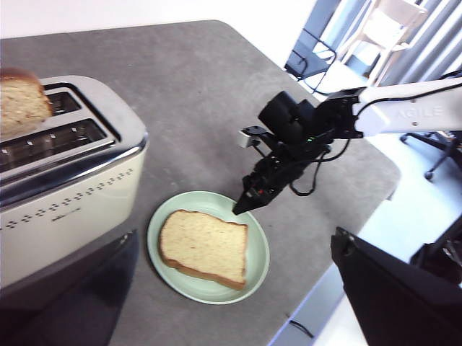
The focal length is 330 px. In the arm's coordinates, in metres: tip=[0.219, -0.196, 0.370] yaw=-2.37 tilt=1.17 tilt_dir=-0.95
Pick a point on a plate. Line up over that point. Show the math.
Plate: pixel (155, 238)
Spot straight below the gripper: below the image
Error right in the image ~ -0.016 m
Error up in the image ~ 0.216 m
Image right, in the arm's axes = (cos(yaw), sin(yaw)) = (cos(-2.37), sin(-2.37)) = (-0.717, -0.697)
Image up, in the arm's axes = (-sin(yaw), cos(yaw)) = (0.697, -0.717)
Move = error right * image right + error up * image up = -0.016 * (-0.717, -0.697) + 0.216 * (0.697, -0.717) = (0.162, -0.144) m
New position = tip + move = (0.219, -0.196) + (0.162, -0.144) = (0.381, -0.340) m
Distance to move = sqrt(0.162**2 + (-0.144)**2) = 0.217 m
Already lined up (within 0.02 m)? 0.217 >= 0.02, so no
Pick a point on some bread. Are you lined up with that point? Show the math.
Bread: pixel (203, 246)
Spot straight below the gripper: below the image
Error right in the image ~ 0.059 m
Error up in the image ~ 0.212 m
Image right, in the arm's axes = (cos(yaw), sin(yaw)) = (cos(-2.37), sin(-2.37)) = (-0.717, -0.697)
Image up, in the arm's axes = (-sin(yaw), cos(yaw)) = (0.697, -0.717)
Move = error right * image right + error up * image up = 0.059 * (-0.717, -0.697) + 0.212 * (0.697, -0.717) = (0.105, -0.193) m
New position = tip + move = (0.219, -0.196) + (0.105, -0.193) = (0.324, -0.389) m
Distance to move = sqrt(0.105**2 + (-0.193)**2) = 0.220 m
Lined up (within 0.02 m)? 0.220 >= 0.02, so no
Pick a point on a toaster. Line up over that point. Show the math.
Toaster: pixel (66, 187)
Spot straight below the gripper: below the image
Error right in the image ~ -0.120 m
Error up in the image ~ 0.153 m
Image right, in the arm's axes = (cos(yaw), sin(yaw)) = (cos(-2.37), sin(-2.37)) = (-0.717, -0.697)
Image up, in the arm's axes = (-sin(yaw), cos(yaw)) = (0.697, -0.717)
Move = error right * image right + error up * image up = -0.120 * (-0.717, -0.697) + 0.153 * (0.697, -0.717) = (0.193, -0.026) m
New position = tip + move = (0.219, -0.196) + (0.193, -0.026) = (0.412, -0.222) m
Distance to move = sqrt(0.193**2 + (-0.026)**2) = 0.195 m
Already lined up (within 0.02 m)? 0.195 >= 0.02, so no
